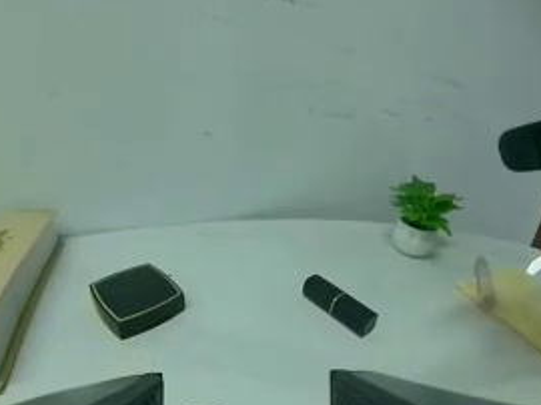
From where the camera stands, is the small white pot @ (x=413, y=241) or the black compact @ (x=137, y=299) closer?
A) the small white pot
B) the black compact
B) the black compact

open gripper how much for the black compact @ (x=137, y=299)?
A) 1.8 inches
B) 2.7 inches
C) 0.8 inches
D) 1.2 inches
B) 2.7 inches

